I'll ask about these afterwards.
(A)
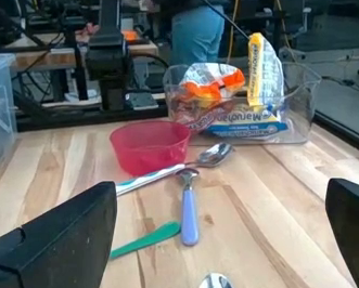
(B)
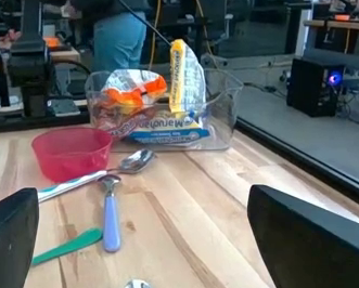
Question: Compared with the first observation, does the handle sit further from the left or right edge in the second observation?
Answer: right

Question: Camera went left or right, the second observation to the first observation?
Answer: left

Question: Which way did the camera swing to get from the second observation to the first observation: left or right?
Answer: left

